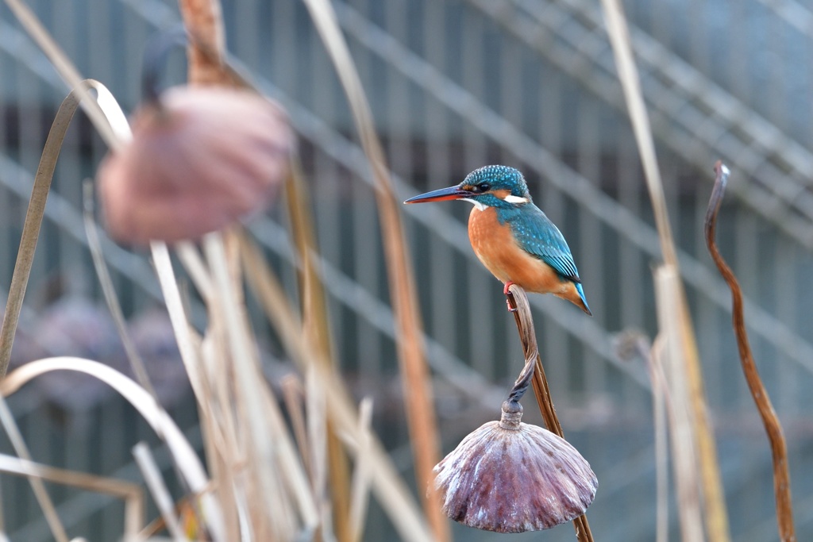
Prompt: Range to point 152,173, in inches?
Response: 21.5 in.

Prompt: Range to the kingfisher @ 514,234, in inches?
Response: 34.2 in.

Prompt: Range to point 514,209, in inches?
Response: 34.1 in.

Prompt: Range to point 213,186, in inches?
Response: 21.2 in.

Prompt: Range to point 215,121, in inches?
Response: 21.7 in.

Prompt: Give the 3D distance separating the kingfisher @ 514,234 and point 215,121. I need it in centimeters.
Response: 34.8 cm.

